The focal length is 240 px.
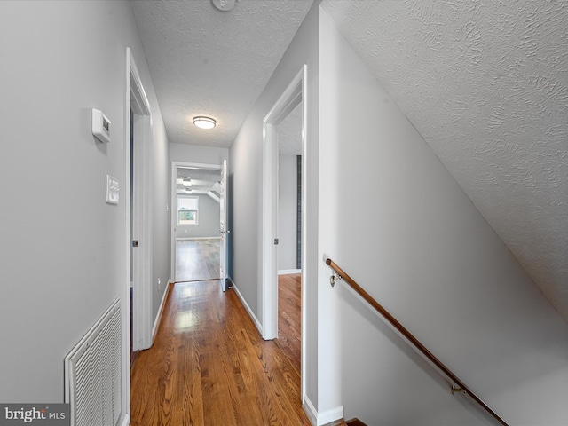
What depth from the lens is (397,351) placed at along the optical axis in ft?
5.16

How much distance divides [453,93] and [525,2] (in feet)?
1.38

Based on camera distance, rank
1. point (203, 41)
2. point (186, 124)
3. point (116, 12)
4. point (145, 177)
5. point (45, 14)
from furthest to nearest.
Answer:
point (186, 124), point (145, 177), point (203, 41), point (116, 12), point (45, 14)

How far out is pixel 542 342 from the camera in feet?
6.65

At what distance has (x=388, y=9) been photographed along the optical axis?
1196mm

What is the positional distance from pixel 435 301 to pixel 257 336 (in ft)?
5.30

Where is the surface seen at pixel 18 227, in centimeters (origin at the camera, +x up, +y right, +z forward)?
(-3, -60, 53)

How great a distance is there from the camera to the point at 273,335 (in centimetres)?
233

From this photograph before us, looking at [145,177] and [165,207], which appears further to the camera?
[165,207]

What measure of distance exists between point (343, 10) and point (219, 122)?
2.34 m

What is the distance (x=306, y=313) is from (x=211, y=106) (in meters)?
2.53

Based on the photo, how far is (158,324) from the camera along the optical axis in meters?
2.55

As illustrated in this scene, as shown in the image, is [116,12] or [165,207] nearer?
[116,12]

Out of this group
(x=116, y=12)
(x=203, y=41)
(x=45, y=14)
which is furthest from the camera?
(x=203, y=41)

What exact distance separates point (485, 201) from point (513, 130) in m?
0.62

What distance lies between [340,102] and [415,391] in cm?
201

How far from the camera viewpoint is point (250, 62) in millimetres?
2012

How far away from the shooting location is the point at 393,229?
1.55 meters

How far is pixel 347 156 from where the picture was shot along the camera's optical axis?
1432mm

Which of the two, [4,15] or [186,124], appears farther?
[186,124]

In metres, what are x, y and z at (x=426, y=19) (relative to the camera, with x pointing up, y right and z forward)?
(0.91, 0.67, 1.12)

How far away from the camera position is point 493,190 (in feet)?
5.07

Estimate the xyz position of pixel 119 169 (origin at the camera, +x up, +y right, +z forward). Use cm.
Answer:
(23, -86, 124)
